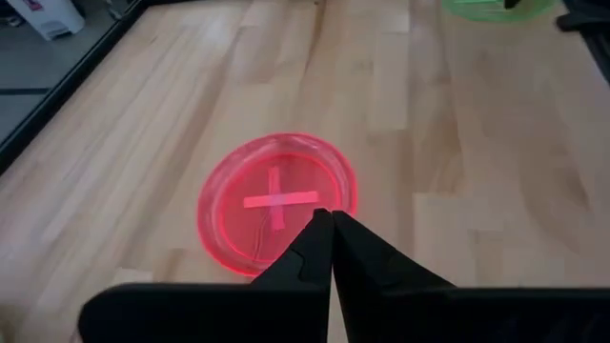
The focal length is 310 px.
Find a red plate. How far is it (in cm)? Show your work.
Location: (284, 176)
Edge pixels: (202, 239), (339, 153)
Size in pixels = √((339 - 202)² + (239 - 153)²) = 162 px
Physical size ≈ 16.5 cm
Depth = focal length · physical size / size in pixels = 310 · 16.5 / 162 = 31.6 cm
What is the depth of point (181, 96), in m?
0.435
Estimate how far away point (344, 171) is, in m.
0.321
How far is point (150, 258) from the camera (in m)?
0.294
